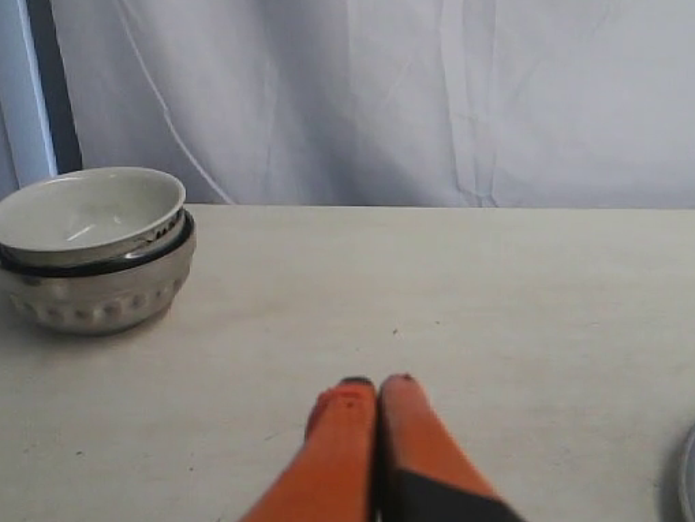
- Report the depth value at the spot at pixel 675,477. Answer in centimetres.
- 38 centimetres
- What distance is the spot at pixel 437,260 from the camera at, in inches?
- 24 inches
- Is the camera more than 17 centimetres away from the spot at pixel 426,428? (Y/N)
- N
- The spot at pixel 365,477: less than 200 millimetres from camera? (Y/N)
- Y
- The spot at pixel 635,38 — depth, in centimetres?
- 70 centimetres
